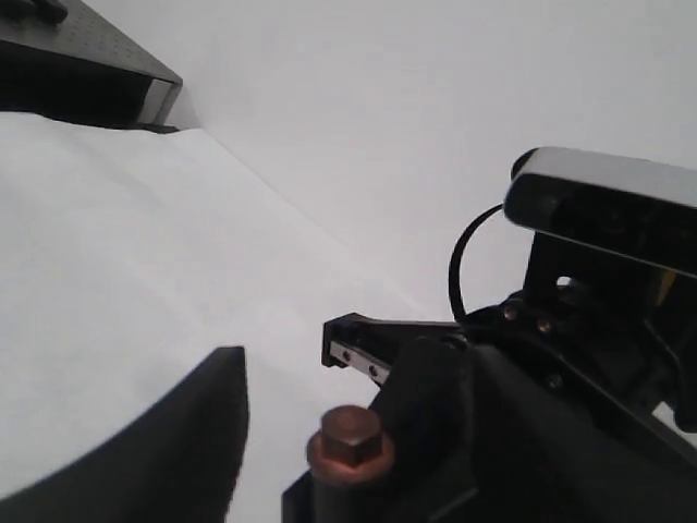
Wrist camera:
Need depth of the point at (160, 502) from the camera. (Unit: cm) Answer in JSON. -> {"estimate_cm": 6.4}
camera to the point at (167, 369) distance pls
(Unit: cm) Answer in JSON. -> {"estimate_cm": 35.9}
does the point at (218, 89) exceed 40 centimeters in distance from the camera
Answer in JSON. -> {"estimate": true}
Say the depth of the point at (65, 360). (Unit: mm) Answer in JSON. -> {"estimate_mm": 319}
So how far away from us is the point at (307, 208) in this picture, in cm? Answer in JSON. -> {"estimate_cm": 78.2}
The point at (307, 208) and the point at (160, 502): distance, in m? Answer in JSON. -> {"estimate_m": 0.723}
